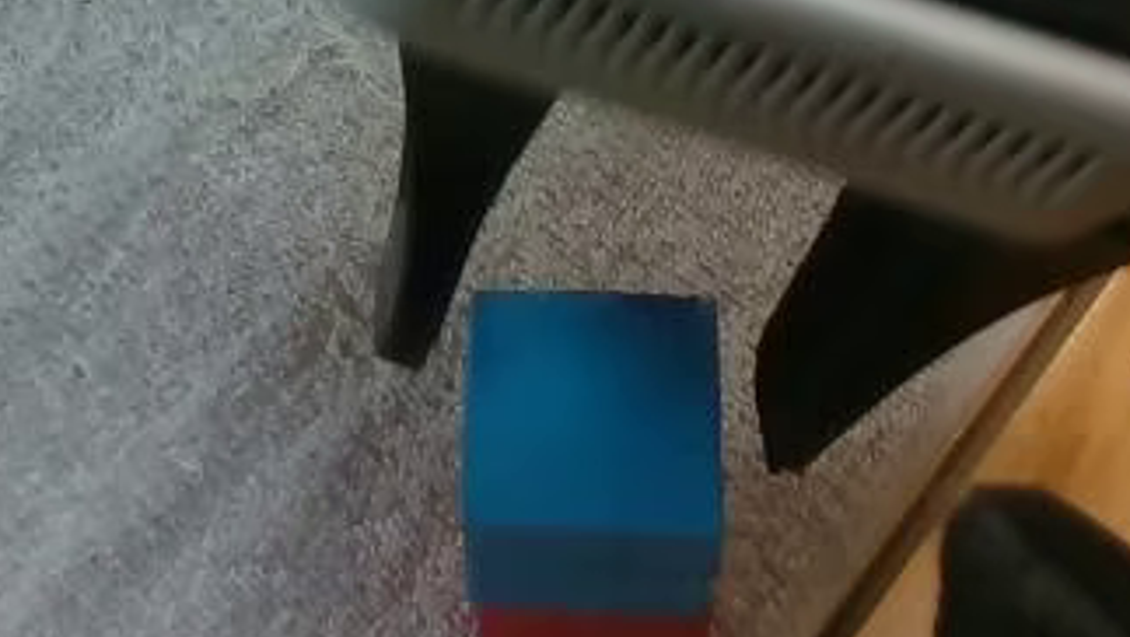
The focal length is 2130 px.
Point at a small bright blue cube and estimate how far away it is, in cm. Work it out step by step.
Pixel: (592, 390)
Edges: (588, 607), (601, 296)
Size in the image = √((601 - 588)² + (607 - 296)²) = 311 px
Actual size ≈ 4.9 cm
Distance from the camera = focal length · actual size / size in the image = 2130 · 4.9 / 311 = 33.6 cm
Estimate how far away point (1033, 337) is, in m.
0.412
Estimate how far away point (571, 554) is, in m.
0.321
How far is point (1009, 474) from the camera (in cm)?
39.5
